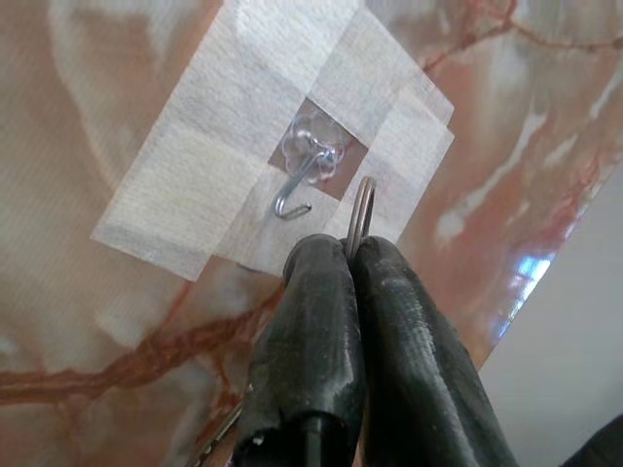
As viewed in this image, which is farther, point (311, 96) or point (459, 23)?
point (459, 23)

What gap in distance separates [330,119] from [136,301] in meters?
0.08

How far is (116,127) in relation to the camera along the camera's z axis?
0.316 feet

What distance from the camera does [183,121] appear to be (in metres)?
0.10

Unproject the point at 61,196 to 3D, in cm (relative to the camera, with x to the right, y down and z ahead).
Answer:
(-6.0, -0.8, 9.5)

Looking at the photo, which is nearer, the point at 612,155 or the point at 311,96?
the point at 311,96

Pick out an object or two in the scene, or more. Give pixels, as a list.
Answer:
- key ring (362, 209)

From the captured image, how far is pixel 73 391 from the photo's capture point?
4.35 inches

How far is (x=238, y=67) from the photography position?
0.10 meters

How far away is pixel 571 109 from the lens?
196 mm

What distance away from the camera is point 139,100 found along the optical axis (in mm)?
97

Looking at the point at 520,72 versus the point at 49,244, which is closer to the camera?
the point at 49,244

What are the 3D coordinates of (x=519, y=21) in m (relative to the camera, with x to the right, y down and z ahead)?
(0.084, -0.083, 0.155)

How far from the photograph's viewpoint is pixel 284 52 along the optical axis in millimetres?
110

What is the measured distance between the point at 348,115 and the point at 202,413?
0.11 meters

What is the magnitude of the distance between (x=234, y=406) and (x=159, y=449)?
0.090ft

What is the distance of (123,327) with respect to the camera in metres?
0.11

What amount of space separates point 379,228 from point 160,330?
8.6cm
